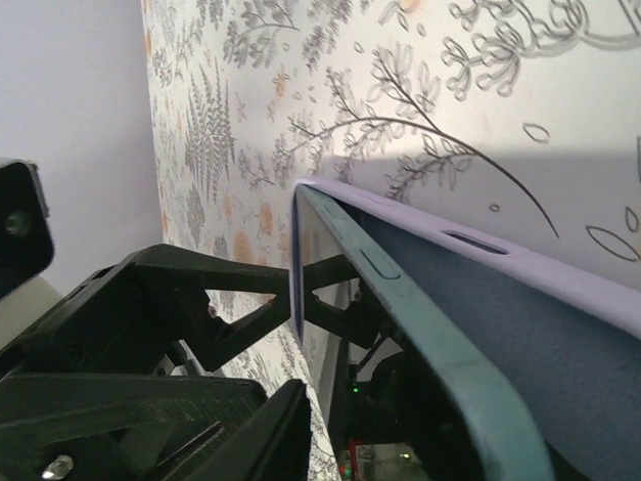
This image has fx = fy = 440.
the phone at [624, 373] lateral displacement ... Right 4.3 centimetres.
